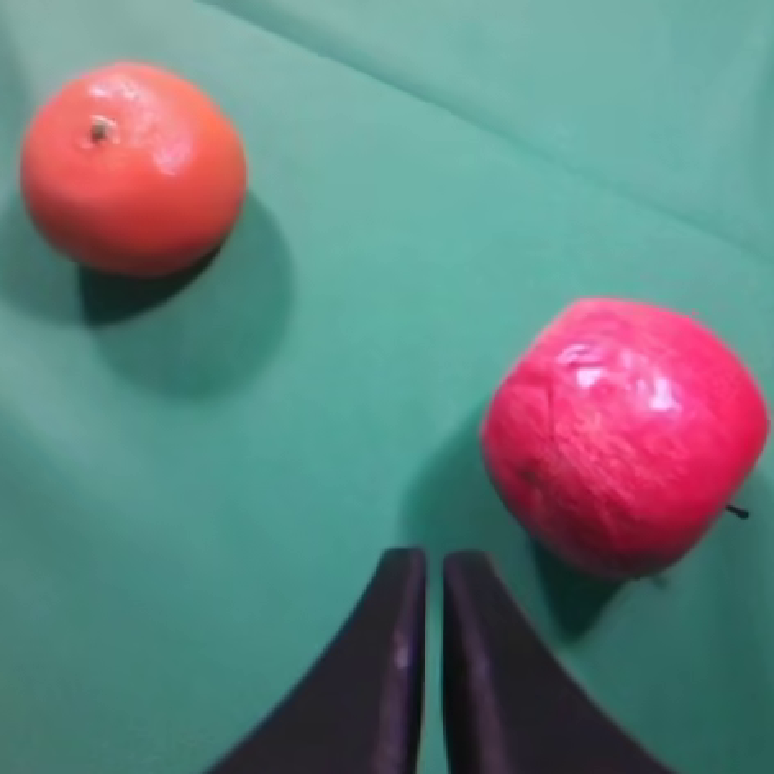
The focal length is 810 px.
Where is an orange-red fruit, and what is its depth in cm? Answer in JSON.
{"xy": [132, 164], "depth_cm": 26.9}
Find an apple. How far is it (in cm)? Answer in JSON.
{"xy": [625, 433], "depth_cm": 20.6}
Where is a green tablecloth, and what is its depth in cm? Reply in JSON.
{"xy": [399, 215], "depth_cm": 31.6}
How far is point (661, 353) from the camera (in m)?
0.216
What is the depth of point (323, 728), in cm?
7.3
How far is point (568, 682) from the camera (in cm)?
8.3
